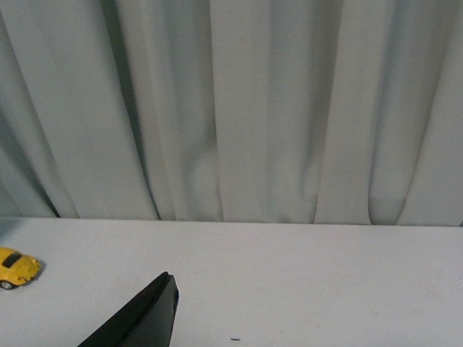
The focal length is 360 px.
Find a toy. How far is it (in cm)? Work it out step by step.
Pixel: (13, 268)
Edges: (14, 250), (14, 287)
Apparent size = 287 - 250 = 37 px
Actual size ~ 4.6 cm
Distance = focal length * actual size / apparent size = 360 * 4.6 / 37 = 44.8 cm
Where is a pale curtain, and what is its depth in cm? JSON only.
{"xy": [275, 92], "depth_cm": 42.7}
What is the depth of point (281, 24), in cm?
38.3
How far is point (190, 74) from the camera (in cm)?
43.1
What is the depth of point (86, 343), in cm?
7.2
